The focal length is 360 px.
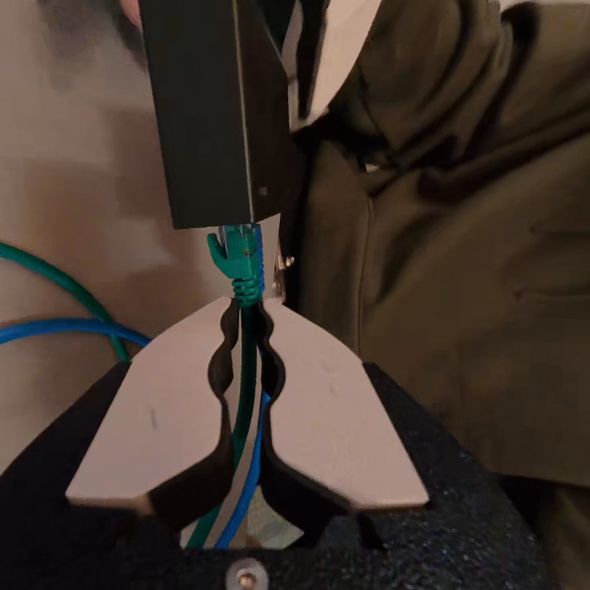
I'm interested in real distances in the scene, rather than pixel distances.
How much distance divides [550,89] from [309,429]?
0.394 metres

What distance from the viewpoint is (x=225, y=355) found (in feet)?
0.317

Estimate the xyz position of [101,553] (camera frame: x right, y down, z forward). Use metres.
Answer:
(-0.029, 0.039, 0.048)

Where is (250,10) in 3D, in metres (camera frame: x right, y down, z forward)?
(-0.012, -0.066, 0.093)

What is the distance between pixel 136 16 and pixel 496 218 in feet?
0.911

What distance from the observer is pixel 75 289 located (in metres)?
0.169

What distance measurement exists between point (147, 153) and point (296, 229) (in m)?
0.166

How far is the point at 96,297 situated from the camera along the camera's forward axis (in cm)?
18.3

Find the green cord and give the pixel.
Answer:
(245, 405)

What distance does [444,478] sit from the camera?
0.067m

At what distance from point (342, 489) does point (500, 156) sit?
14.37 inches

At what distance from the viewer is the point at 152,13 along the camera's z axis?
8.6 centimetres

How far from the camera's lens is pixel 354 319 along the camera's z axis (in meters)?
0.296

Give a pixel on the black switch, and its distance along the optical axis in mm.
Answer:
(214, 106), 90 mm

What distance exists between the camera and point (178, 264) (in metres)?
0.223

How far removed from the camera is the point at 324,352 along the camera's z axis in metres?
0.098
